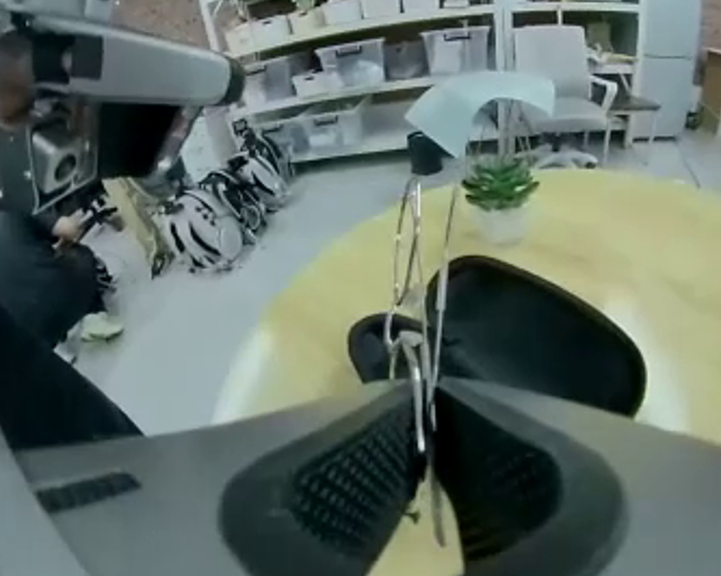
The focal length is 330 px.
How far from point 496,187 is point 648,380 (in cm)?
19.7

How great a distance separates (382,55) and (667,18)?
6.433ft

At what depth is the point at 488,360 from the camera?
0.210m

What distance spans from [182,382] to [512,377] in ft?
4.609

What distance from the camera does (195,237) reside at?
62.40 inches

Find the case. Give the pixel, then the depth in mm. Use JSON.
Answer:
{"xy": [540, 336], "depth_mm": 199}

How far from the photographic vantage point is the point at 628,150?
1.630 meters

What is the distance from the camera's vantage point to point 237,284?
1640 mm

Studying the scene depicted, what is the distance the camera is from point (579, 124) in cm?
132.3

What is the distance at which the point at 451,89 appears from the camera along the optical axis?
119.8 cm

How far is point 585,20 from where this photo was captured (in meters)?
1.391

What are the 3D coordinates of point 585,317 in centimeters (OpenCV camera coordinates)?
(13.7, 2.4, 17.5)

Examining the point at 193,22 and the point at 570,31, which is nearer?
the point at 570,31

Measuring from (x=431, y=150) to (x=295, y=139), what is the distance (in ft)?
3.258

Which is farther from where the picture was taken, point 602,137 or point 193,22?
point 193,22

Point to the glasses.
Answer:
(418, 250)

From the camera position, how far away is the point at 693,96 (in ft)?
5.161

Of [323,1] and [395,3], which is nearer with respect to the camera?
[395,3]

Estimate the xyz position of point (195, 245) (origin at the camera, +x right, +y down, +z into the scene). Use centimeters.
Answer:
(-82.8, -18.5, 160.8)
